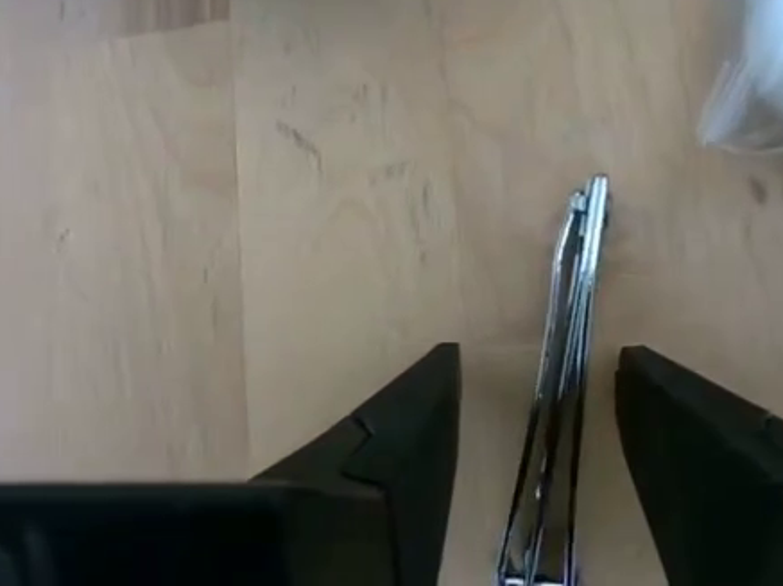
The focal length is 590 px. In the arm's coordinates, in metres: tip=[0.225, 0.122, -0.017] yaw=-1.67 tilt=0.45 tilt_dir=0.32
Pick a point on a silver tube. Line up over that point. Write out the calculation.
Silver tube: pixel (561, 371)
Spot straight below the gripper: (535, 366)
Error right in the picture: about 0.005 m
Error up in the picture: about -0.001 m
Picture right, in the arm's axes = (cos(yaw), sin(yaw)) = (cos(-1.67), sin(-1.67)) = (-0.099, -0.995)
Picture up, in the arm's axes = (-sin(yaw), cos(yaw)) = (0.995, -0.099)
Move = error right * picture right + error up * picture up = 0.005 * (-0.099, -0.995) + (-0.001) * (0.995, -0.099) = (-0.001, -0.005) m
Goal = tip + move = (0.225, 0.122) + (-0.001, -0.005) = (0.224, 0.117) m
Length of the move = sqrt((-0.001)^2 + (-0.005)^2) = 0.005 m
Lined up before the move (within 0.02 m)? 0.005 < 0.02, so yes
